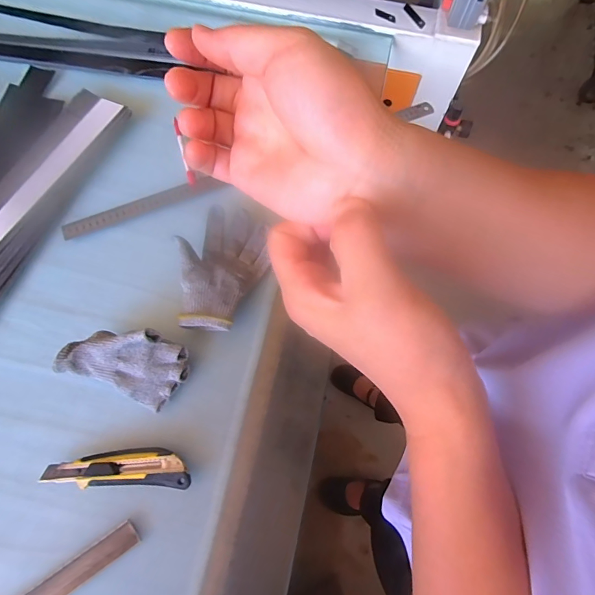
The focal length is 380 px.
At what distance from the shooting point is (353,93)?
0.158 m

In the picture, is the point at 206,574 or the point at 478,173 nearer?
the point at 478,173

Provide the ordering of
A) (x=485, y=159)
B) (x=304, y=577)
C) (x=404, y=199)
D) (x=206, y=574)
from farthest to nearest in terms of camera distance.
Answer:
(x=304, y=577), (x=206, y=574), (x=485, y=159), (x=404, y=199)

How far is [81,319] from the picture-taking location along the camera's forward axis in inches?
20.90

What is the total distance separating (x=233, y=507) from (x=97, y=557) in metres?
0.155

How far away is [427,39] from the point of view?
722 millimetres

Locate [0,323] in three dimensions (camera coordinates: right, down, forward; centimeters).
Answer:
(-41.1, 3.6, 52.8)

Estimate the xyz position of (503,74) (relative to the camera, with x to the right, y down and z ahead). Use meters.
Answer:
(0.921, -0.996, 1.703)

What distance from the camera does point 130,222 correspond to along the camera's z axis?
1.895 feet

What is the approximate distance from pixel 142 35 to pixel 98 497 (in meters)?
0.772

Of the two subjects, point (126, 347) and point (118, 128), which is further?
point (118, 128)

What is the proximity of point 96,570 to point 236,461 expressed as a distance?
0.600 feet

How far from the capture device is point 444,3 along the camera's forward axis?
71.5cm

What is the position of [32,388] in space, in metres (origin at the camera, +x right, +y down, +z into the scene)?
(-0.350, 0.120, 0.504)

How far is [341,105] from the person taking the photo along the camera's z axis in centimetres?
15.7

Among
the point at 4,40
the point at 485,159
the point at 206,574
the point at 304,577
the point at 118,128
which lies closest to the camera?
the point at 485,159

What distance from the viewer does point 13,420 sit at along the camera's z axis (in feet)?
1.608

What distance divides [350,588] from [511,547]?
107.9 cm

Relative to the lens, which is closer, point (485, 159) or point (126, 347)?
point (485, 159)

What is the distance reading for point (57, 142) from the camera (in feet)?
2.031

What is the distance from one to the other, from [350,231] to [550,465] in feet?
0.599

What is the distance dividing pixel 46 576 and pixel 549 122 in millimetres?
2216

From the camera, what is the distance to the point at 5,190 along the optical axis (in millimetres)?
592
